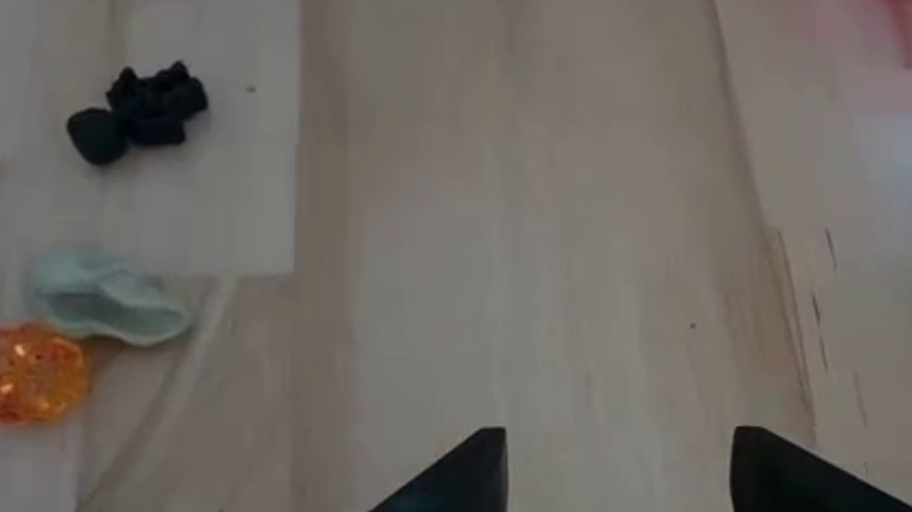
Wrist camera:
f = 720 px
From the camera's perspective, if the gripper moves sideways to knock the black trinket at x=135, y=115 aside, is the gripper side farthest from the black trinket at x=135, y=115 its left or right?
Right
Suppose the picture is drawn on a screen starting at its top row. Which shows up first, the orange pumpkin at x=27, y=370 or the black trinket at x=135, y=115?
The black trinket
